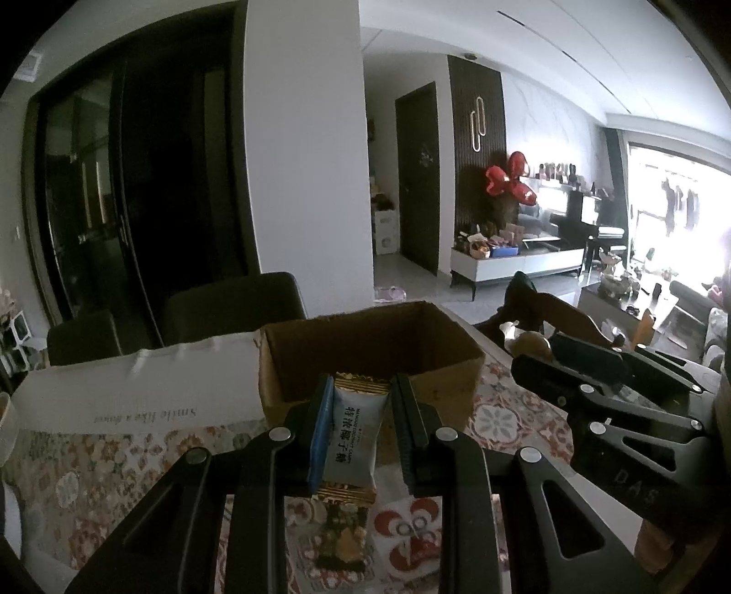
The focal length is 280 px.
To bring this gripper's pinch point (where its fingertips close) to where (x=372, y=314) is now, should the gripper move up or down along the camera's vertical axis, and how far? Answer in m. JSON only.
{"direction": "up", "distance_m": 0.030}

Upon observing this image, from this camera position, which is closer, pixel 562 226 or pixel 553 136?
pixel 553 136

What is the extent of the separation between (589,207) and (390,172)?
275.8 cm

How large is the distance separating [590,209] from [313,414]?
4166mm

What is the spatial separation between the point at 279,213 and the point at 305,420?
4.301 ft

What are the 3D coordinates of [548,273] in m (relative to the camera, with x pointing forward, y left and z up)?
(2.596, -2.048, 0.406)

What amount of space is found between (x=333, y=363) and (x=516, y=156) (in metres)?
2.870

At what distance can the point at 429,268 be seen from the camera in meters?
3.061

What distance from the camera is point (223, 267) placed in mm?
1389

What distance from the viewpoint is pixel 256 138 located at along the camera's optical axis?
1042mm

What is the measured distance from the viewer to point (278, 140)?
42.63 inches

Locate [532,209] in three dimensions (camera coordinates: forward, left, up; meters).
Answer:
(2.532, -1.868, 1.116)

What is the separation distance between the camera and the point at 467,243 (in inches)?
89.24

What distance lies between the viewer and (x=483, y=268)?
2.208 m

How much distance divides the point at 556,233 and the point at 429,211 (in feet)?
5.655

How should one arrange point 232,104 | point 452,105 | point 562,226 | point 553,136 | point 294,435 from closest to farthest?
1. point 294,435
2. point 232,104
3. point 452,105
4. point 553,136
5. point 562,226

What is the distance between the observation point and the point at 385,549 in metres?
0.214

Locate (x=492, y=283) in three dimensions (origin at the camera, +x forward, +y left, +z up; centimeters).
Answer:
(236.1, -118.2, 24.8)

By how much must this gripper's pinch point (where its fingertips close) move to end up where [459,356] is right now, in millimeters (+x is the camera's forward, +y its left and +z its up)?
(192, -118, -21)

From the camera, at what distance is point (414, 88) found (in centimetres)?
232.7

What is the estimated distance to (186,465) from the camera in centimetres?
6.0

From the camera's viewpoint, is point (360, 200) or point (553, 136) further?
point (553, 136)

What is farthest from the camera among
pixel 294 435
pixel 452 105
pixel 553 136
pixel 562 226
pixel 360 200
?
pixel 562 226

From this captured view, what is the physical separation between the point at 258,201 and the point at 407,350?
109.9 centimetres

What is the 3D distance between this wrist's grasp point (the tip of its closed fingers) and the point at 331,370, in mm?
275

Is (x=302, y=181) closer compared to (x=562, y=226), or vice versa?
(x=302, y=181)

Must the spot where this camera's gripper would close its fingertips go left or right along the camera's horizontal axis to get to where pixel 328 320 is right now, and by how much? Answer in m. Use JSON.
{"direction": "left", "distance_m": 0.043}
